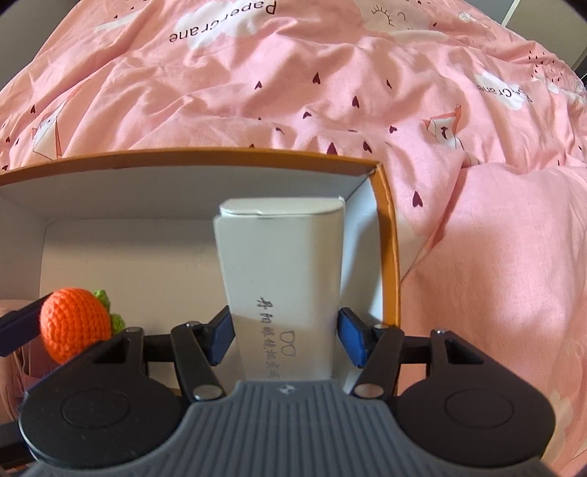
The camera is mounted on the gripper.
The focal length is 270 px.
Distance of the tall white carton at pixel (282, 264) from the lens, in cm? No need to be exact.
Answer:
10 cm.
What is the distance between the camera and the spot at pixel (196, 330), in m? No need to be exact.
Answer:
0.10 m.
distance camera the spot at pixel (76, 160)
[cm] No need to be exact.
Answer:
12 cm.
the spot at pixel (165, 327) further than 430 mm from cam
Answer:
No.
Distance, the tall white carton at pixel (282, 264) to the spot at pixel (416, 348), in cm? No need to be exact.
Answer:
6 cm.
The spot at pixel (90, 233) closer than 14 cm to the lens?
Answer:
No.
